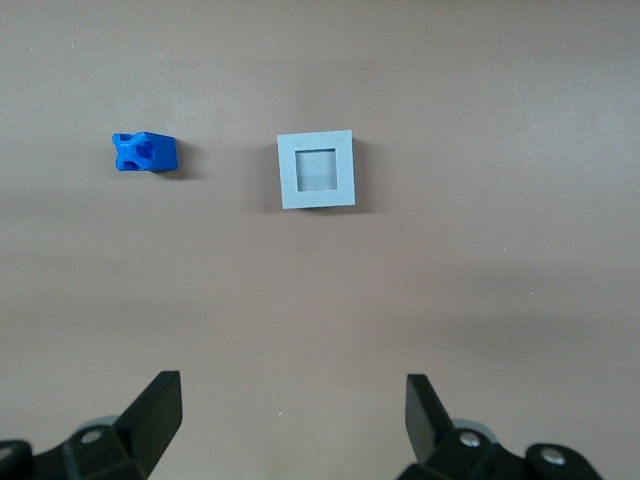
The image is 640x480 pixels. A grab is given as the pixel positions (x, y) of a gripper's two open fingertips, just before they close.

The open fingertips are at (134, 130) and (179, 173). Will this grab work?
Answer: No

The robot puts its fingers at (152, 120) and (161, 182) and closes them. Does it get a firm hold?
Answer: Yes

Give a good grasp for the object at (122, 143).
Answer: [[139, 121], [147, 183]]

